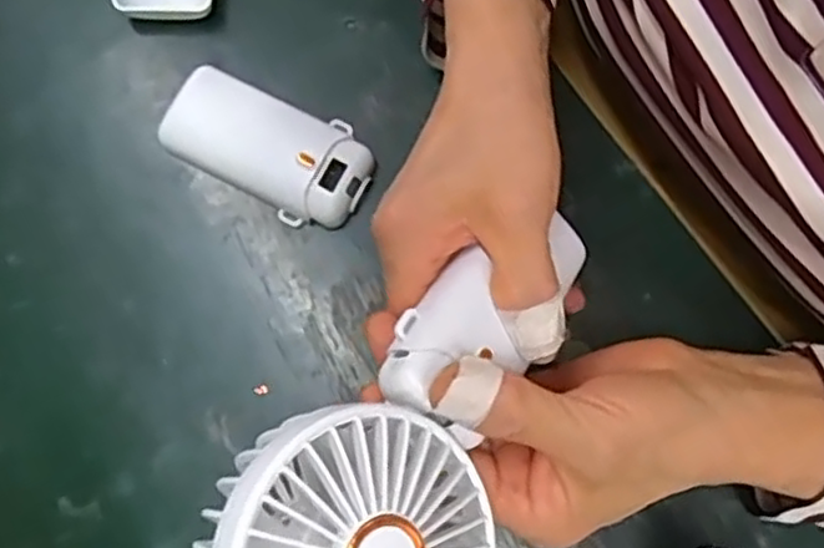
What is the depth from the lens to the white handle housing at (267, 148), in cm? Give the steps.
Edge pixels: (174, 97), (361, 199)
Actual span across the line of sight: about 9.6 cm
Span in the image = sqrt((361 - 174)^2 + (199 - 97)^2) = 213 px
Focal length: about 810 px
Depth = focal length * actual span / span in the image = 810 * 9.6 / 213 = 36.5 cm
